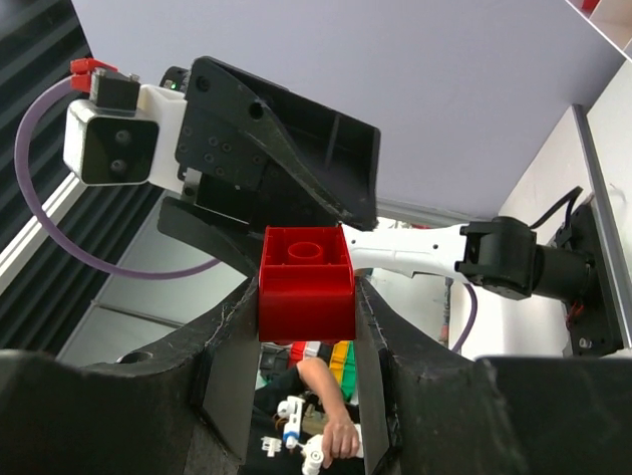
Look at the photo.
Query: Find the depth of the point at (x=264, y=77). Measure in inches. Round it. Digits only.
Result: 28
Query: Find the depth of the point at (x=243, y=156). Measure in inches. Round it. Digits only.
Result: 9
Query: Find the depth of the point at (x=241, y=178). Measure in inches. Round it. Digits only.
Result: 9
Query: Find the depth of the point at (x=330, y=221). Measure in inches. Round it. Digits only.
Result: 9
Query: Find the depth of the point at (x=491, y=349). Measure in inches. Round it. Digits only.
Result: 29
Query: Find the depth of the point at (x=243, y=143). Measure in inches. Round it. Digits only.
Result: 8
